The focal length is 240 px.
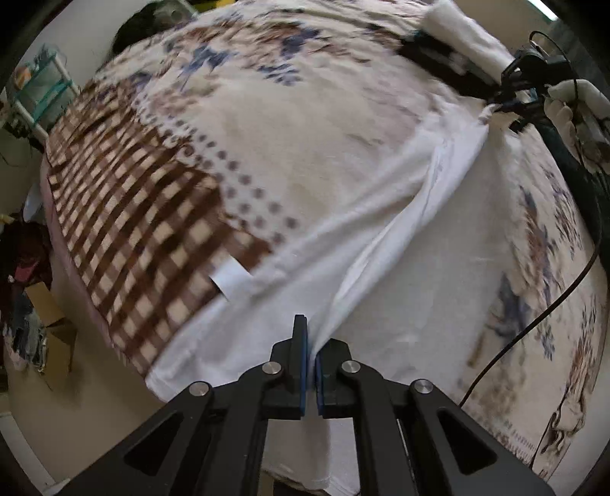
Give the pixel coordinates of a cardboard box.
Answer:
[50,324]

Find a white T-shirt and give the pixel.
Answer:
[381, 244]

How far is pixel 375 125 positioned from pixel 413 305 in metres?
0.201

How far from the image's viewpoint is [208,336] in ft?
0.515

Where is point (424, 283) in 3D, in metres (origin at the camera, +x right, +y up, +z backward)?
(0.105, -0.023, -0.189)

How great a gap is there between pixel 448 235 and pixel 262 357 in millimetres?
207

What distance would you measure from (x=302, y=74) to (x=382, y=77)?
12.4 cm

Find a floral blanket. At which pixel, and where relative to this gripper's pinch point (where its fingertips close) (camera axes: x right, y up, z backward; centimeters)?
[267,126], offset (-4.0, 17.2, -8.4)

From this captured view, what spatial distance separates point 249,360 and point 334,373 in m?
0.097

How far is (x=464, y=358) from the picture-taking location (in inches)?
7.02

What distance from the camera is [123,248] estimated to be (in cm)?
16.8

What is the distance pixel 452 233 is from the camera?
0.208 m

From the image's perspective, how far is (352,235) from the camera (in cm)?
17.3

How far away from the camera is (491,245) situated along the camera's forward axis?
21.5cm

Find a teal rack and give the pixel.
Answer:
(42, 92)

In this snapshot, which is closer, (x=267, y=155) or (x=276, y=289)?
(x=276, y=289)

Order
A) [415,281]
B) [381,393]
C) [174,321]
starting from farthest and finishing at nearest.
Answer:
[415,281] → [174,321] → [381,393]

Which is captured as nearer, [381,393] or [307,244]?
[381,393]

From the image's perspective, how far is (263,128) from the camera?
213mm

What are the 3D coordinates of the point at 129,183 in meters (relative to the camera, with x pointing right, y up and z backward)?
(-0.181, 0.076, -0.180)

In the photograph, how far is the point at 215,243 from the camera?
179 mm

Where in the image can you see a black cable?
(541,317)
